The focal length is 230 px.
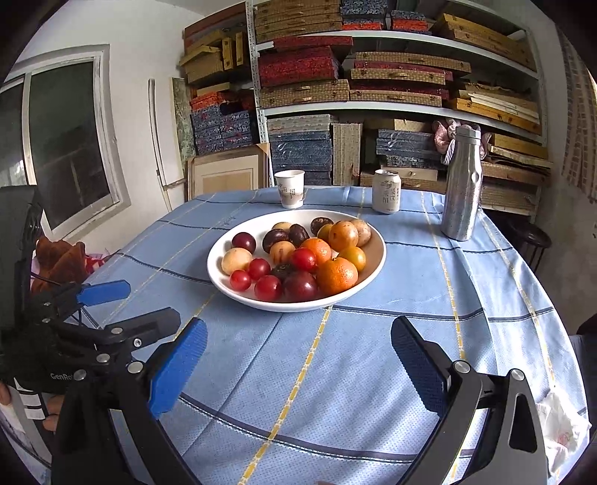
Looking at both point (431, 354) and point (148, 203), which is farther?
point (148, 203)

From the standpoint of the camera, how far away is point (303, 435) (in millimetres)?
141

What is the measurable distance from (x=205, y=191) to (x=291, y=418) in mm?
1572

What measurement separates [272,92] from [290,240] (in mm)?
1225

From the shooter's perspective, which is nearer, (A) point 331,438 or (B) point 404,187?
(A) point 331,438

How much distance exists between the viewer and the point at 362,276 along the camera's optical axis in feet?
0.900

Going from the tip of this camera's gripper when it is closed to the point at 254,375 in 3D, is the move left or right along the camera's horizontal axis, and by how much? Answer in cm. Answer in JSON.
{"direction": "left", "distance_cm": 4.5}

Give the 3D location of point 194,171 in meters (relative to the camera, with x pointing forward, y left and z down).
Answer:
(1.448, 0.757, -0.598)

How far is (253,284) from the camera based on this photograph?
0.293 metres

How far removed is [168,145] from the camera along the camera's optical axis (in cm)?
129.2

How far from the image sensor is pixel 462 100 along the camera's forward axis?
784 mm

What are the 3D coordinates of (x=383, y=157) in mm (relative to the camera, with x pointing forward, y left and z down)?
(1200, -483, -564)

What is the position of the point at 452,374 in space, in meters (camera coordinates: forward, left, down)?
(0.063, -0.056, 0.044)

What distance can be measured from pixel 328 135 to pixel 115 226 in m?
1.397

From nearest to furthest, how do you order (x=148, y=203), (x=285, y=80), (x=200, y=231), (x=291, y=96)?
(x=200, y=231), (x=285, y=80), (x=291, y=96), (x=148, y=203)

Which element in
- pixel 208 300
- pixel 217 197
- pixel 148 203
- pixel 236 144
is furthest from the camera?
pixel 236 144

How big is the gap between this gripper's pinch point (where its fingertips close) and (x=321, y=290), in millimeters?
133

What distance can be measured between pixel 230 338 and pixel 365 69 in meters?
1.355

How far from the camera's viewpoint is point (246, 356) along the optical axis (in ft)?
0.703

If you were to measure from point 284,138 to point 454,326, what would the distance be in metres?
1.381

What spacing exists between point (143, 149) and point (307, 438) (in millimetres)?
1651

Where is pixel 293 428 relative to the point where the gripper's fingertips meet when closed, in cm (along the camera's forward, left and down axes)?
(1.8, 0.7, 10.5)

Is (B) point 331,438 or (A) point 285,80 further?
(A) point 285,80

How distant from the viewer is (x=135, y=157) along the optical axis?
1.091 m

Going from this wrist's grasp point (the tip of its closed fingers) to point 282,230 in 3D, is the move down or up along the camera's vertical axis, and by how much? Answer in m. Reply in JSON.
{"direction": "up", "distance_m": 0.073}

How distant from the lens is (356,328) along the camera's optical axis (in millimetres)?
235

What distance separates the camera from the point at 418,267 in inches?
12.27
